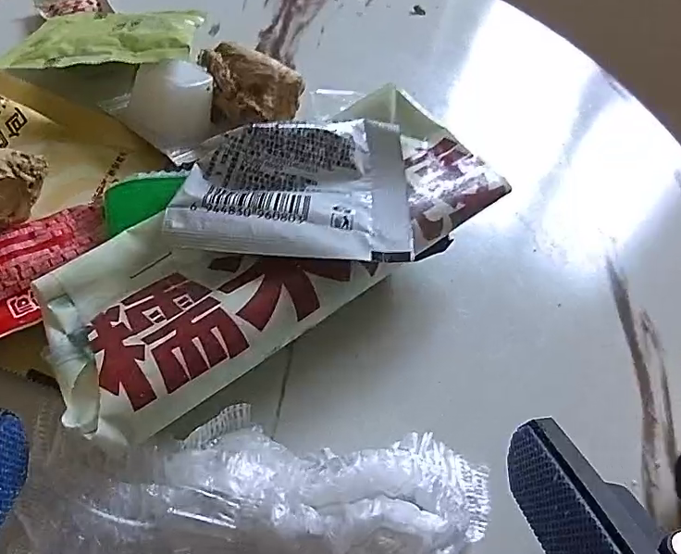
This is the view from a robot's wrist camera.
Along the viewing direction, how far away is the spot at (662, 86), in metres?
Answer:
It's roughly 0.741 m from the lens.
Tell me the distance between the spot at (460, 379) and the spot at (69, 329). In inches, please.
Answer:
They're about 4.6 in apart.
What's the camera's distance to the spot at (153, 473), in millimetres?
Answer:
Approximately 119 mm.
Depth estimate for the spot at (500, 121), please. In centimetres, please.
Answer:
27.2 cm from the camera.
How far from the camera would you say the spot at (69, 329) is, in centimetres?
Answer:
12.5 cm from the camera.
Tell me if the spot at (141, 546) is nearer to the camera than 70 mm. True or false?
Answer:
False
